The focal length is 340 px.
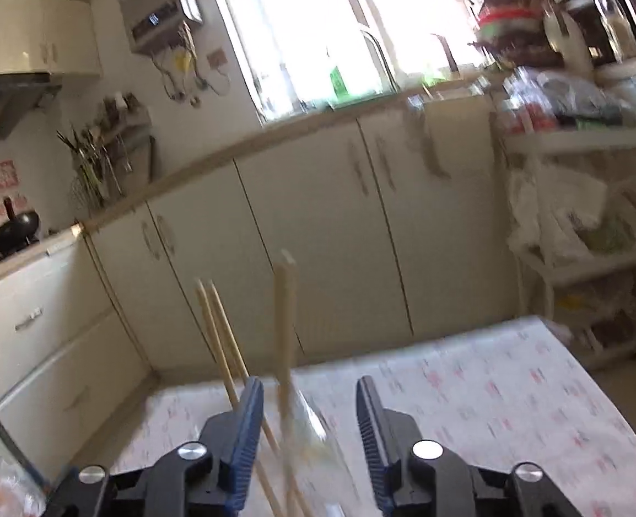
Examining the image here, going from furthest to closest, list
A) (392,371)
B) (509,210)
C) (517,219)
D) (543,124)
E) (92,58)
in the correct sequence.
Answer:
(92,58)
(509,210)
(517,219)
(543,124)
(392,371)

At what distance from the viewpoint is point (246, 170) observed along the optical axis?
95.5cm

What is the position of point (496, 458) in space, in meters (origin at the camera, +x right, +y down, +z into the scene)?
(0.136, 0.144, 0.195)

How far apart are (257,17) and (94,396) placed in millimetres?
1814

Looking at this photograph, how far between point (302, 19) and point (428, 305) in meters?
1.375

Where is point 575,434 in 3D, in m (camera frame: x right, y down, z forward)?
(0.201, 0.125, 0.178)

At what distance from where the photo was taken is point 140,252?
1128 millimetres

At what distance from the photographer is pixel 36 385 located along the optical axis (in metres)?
0.780

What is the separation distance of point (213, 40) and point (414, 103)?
1.161m

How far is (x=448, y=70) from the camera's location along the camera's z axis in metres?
1.144

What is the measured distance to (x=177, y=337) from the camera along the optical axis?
1230 millimetres

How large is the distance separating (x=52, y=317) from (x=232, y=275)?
0.705 m

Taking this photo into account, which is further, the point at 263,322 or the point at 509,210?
the point at 263,322

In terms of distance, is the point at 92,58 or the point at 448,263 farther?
the point at 92,58

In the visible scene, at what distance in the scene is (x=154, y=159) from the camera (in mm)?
1550

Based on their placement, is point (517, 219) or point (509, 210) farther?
point (509, 210)

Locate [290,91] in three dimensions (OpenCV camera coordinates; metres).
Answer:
(-0.119, -0.778, 1.430)

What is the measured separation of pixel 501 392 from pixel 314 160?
0.776 meters

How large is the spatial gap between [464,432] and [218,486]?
240 millimetres

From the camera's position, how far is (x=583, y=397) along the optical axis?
0.669ft

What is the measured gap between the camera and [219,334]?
0.168 metres

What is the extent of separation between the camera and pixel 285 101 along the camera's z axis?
1.447m

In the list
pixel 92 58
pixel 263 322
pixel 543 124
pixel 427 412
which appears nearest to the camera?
pixel 427 412
